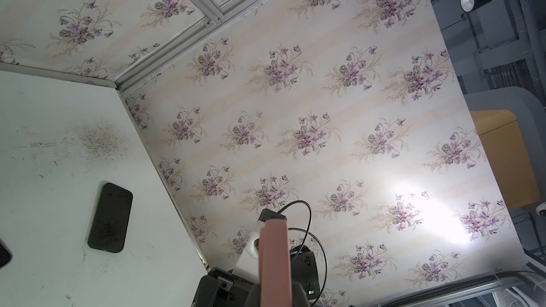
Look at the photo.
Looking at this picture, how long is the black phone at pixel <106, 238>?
147 mm.
